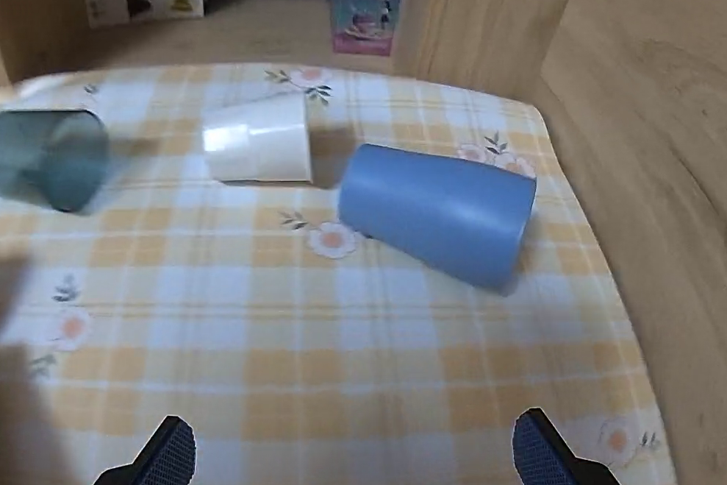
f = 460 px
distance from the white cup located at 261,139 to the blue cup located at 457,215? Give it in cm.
13 cm.
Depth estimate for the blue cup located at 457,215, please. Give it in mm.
235 mm.
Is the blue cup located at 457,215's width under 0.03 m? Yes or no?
No.
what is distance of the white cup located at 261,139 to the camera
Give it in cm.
26 cm.
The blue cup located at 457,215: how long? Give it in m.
0.10 m.
